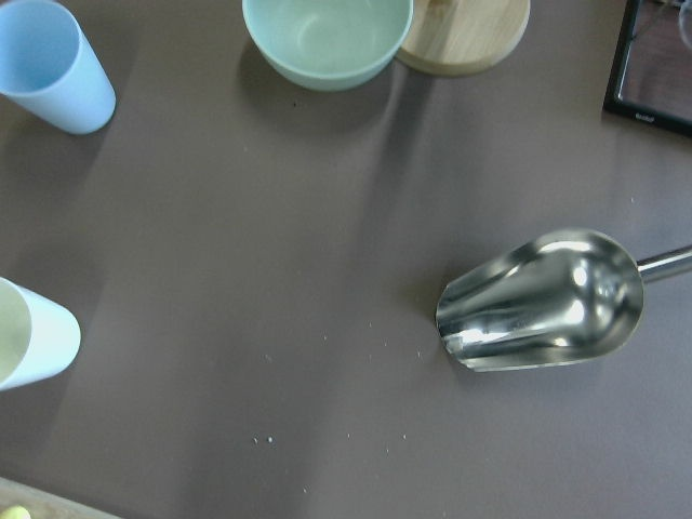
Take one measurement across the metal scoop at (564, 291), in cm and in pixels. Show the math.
Physical size ≈ 9.9 cm
Edge pixels: (557, 230), (573, 362)
Size in pixels = √((573 − 557)² + (362 − 230)²) = 133 px
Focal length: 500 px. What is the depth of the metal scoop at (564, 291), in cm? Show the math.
Depth = focal length × physical size ÷ size in pixels = 500 × 9.9 ÷ 133 = 37.2 cm
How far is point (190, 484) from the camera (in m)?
0.377
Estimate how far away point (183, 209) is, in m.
0.422
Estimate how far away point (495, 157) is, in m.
0.439
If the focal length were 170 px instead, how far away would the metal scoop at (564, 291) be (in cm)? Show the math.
Depth = focal length × physical size ÷ size in pixels = 170 × 9.9 ÷ 133 = 12.7 cm
